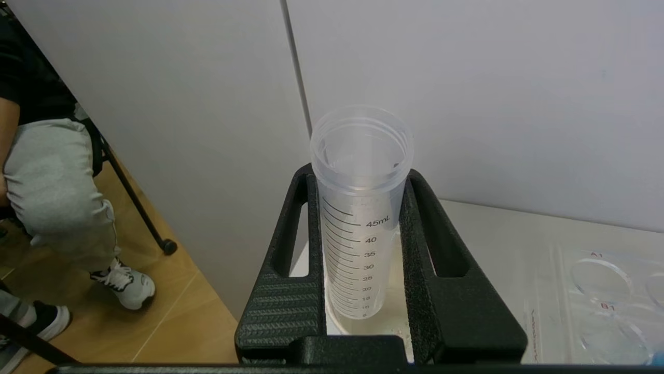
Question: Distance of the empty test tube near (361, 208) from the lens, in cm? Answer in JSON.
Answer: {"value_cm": 11.1}

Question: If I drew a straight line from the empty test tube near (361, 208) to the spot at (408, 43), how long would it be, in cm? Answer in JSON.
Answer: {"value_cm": 20.8}

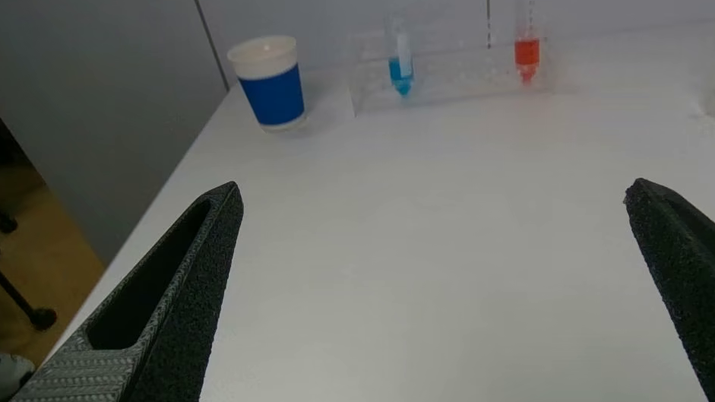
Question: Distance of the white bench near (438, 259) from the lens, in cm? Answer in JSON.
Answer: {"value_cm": 37.1}

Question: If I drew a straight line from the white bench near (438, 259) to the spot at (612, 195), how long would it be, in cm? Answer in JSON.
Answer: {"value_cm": 16.0}

